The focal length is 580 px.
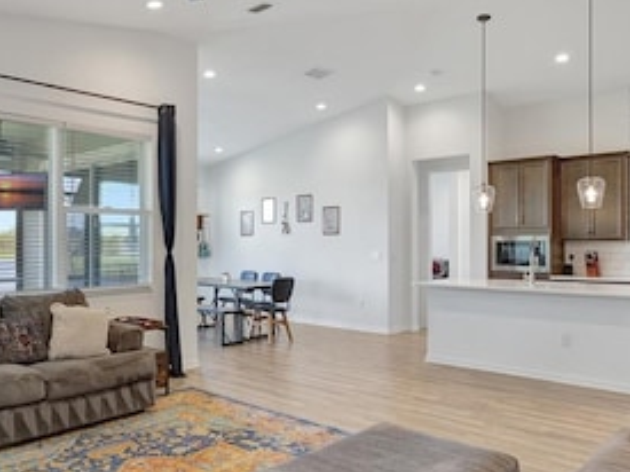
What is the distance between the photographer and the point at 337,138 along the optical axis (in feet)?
28.9

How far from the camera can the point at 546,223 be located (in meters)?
7.56

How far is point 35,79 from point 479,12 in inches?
158

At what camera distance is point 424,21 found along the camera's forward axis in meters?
5.72

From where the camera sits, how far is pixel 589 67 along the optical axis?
6.92 meters

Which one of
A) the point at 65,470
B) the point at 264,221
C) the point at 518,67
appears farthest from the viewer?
the point at 264,221

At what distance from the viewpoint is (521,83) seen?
7.57 meters

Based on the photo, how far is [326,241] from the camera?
9028mm

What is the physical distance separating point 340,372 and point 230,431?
211cm

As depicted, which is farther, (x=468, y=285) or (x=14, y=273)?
(x=468, y=285)

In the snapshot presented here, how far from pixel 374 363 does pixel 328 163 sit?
3644 mm

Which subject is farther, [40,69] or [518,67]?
[518,67]

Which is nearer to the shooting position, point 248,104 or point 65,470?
point 65,470

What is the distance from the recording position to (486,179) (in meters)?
7.99

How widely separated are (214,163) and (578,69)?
20.6 feet

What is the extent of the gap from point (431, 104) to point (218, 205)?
4.39 meters

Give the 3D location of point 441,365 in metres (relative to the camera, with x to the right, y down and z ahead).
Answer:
(1.28, 1.36, 6.17)

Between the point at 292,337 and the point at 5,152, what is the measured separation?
14.2 feet

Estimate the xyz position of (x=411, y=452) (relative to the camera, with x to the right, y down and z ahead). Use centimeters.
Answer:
(35, 82, 222)

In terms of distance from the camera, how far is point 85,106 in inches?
197

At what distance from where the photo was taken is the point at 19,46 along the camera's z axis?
457 cm

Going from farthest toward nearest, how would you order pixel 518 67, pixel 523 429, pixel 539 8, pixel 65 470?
pixel 518 67 → pixel 539 8 → pixel 523 429 → pixel 65 470

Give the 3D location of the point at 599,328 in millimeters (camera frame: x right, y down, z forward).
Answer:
(2455, 819, 5298)
